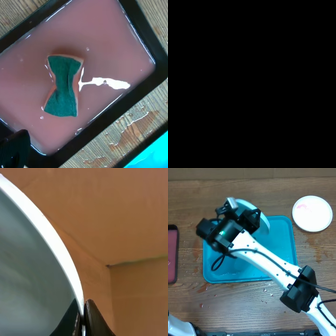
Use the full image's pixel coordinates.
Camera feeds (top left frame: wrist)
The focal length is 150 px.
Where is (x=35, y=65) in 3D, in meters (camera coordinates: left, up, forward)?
(0.072, 0.028, 0.237)

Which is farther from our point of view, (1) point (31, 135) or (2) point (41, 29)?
(1) point (31, 135)

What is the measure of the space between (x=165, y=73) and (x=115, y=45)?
0.298 feet

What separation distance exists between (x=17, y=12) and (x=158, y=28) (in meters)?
0.224

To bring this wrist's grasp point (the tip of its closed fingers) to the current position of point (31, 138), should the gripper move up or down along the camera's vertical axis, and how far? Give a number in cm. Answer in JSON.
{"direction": "down", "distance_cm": 5.7}

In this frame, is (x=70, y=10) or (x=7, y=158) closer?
(x=7, y=158)

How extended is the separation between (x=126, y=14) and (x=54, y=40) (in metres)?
0.119

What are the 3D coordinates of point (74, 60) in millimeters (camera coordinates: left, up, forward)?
(13, 33, 215)

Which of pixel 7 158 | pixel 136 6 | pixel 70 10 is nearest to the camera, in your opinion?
pixel 7 158

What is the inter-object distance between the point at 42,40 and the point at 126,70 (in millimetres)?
141

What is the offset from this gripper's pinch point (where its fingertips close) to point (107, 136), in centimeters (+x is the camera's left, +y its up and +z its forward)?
(-3.3, -6.6, 18.9)

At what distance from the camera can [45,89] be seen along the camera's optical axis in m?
0.247

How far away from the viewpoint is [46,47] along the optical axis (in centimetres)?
23.3

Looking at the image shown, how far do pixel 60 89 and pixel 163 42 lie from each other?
0.197 meters

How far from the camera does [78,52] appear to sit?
0.239 meters

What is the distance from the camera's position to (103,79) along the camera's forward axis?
253 mm

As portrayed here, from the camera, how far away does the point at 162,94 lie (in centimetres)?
27.7

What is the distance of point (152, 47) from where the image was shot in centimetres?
23.5

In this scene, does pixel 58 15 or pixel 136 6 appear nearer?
pixel 136 6

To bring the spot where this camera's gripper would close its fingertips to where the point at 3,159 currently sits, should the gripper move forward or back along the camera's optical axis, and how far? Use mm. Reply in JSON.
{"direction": "back", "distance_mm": 17}

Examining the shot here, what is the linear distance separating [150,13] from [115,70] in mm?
113

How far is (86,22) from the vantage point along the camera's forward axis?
0.756 feet

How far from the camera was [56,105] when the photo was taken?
230 mm

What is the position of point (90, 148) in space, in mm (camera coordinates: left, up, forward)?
(-13, -122, 285)

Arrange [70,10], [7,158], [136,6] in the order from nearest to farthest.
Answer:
[7,158] → [136,6] → [70,10]

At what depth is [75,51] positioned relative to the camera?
239 millimetres

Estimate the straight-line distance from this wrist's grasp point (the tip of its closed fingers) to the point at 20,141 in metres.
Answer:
0.047
